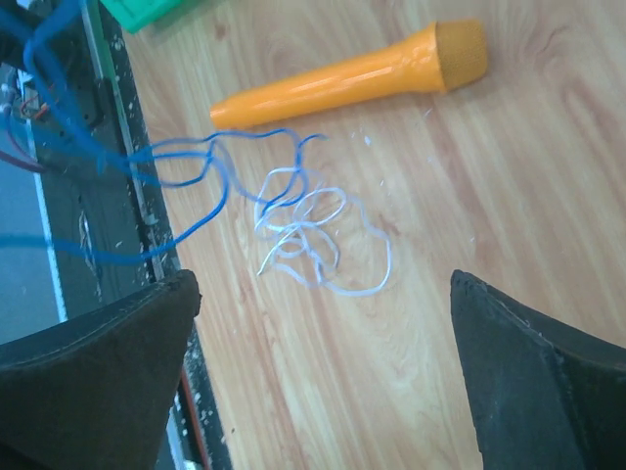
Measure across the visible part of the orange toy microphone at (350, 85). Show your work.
Physical span ~ 22.2 cm
Edges: (227, 127), (485, 41)
Span in pixels = sqrt((485 - 227)**2 + (127 - 41)**2) = 272 px
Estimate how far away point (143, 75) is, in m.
0.45
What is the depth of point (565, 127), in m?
0.29
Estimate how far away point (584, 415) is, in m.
0.07
